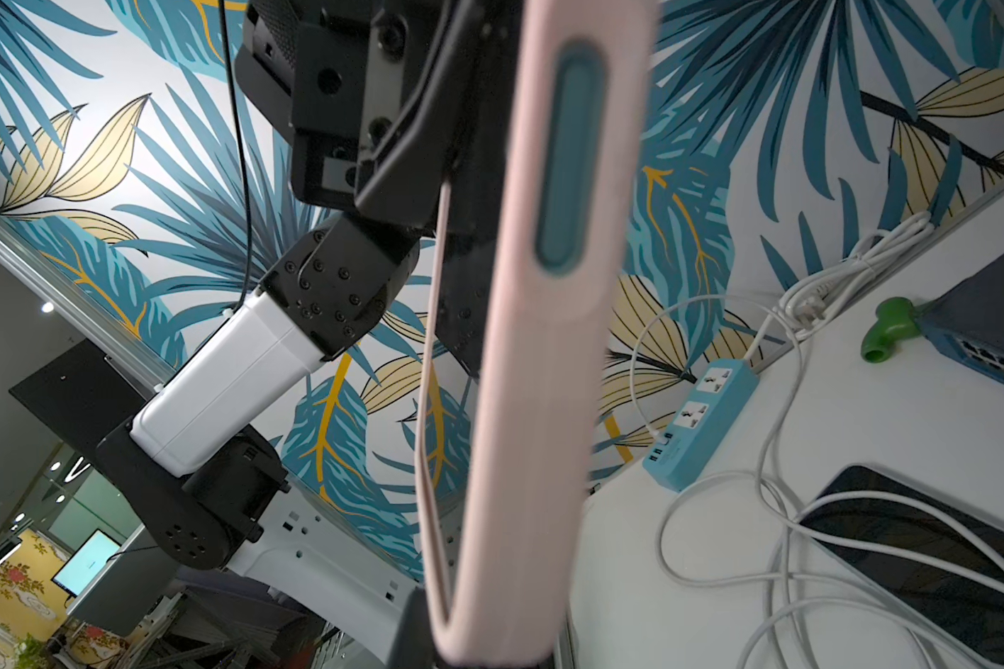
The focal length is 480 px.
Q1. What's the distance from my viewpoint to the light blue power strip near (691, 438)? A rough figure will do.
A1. ~53 cm

